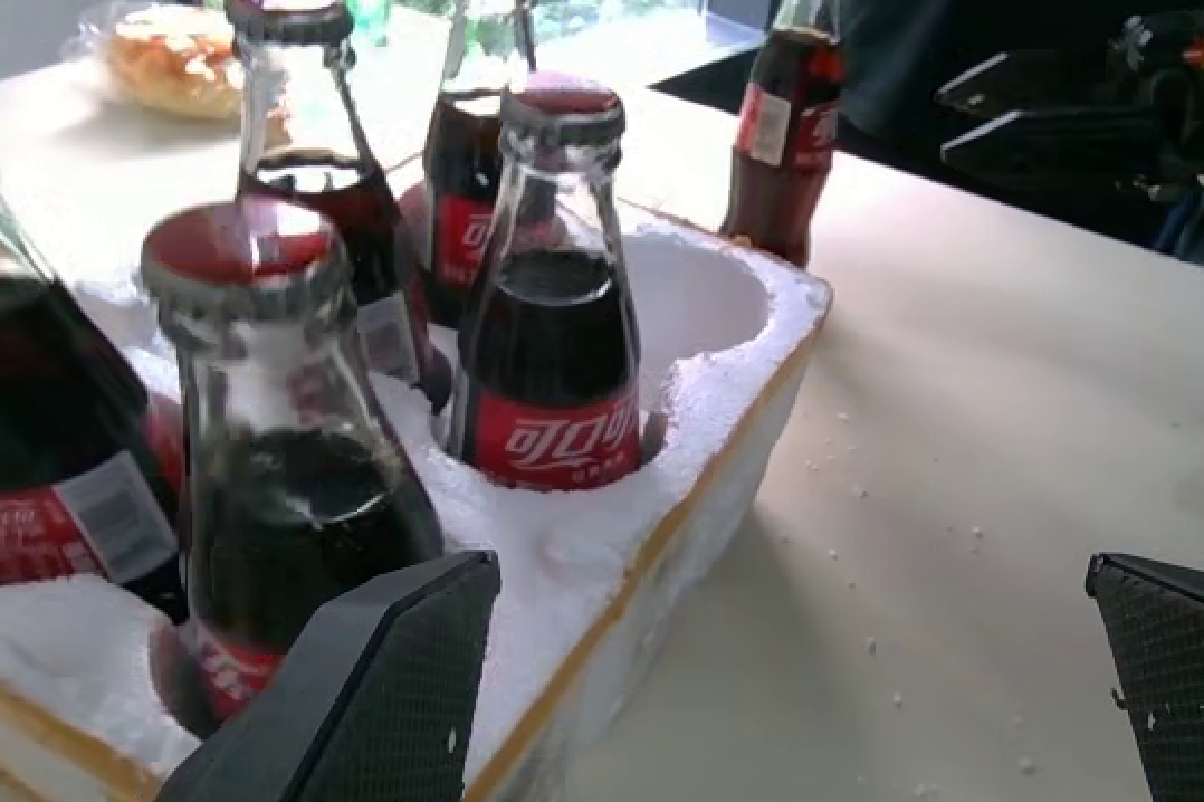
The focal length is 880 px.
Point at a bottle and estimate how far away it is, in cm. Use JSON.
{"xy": [787, 137], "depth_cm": 44.0}
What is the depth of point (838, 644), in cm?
32.1
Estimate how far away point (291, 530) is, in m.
0.150
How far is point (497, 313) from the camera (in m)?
0.212
